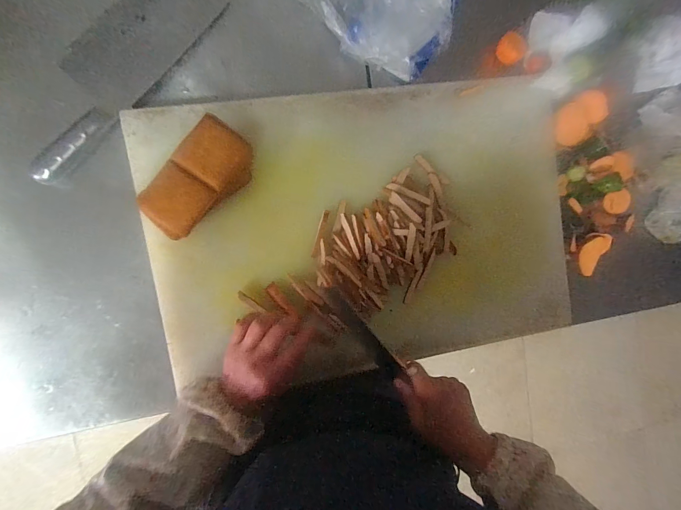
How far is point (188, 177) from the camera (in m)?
0.33
